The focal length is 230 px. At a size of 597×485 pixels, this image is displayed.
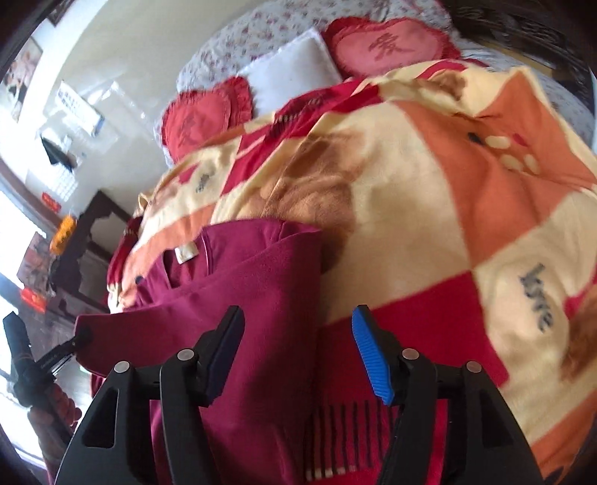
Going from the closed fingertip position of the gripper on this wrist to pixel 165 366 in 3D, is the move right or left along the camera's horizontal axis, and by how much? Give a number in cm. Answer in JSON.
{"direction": "left", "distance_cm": 4.8}

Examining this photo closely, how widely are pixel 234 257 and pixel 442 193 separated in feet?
0.69

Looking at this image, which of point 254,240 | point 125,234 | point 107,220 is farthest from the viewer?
point 107,220

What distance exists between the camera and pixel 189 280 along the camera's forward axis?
0.27 m

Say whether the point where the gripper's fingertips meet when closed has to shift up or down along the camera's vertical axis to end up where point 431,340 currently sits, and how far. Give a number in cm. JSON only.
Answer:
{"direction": "down", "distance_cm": 2.7}

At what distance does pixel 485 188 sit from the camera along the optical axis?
15.3 cm

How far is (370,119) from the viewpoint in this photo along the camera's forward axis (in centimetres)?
22.8

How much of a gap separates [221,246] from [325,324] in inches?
5.55

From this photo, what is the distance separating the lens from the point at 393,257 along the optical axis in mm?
164

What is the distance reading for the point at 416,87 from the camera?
0.28 m

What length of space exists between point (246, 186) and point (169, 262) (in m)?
0.16

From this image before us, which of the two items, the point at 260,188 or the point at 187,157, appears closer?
the point at 260,188

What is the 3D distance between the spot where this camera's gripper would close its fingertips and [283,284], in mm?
35

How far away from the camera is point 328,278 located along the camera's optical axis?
7.20 inches

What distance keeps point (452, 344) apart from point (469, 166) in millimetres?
159

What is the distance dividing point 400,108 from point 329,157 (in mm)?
120

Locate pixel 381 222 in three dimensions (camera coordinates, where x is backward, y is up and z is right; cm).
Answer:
(-17.5, 2.3, 6.6)

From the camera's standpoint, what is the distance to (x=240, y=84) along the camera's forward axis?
566mm

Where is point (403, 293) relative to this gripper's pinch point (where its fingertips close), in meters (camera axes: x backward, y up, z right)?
(-0.024, 0.005, 0.075)

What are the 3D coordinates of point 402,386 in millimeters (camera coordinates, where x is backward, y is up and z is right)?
(-61, -45, 34)

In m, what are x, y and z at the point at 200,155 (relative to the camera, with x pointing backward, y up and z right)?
(-0.449, 0.214, -0.222)

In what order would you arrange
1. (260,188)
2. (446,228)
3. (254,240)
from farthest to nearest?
(260,188), (254,240), (446,228)

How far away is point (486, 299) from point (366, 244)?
11.3 centimetres

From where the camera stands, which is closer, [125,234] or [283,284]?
[283,284]

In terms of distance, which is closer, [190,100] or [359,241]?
[359,241]

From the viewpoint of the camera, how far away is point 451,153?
17.1 cm

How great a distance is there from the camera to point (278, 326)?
0.15m
